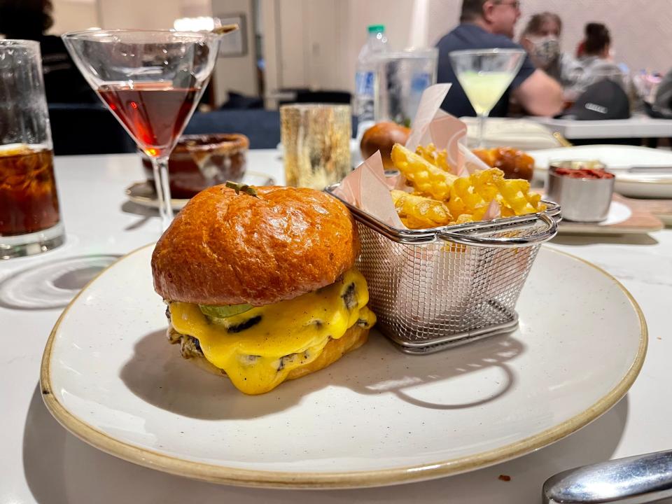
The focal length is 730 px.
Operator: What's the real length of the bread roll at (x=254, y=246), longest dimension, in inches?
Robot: That's around 3.7 inches.
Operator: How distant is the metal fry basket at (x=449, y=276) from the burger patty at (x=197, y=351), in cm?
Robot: Straight line: 13.4 centimetres.
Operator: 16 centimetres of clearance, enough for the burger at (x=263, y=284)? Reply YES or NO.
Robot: YES
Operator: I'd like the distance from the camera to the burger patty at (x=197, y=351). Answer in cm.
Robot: It's roughly 35.2 centimetres from the lens.
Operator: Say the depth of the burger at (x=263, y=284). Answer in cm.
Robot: It's about 32.5 centimetres away.
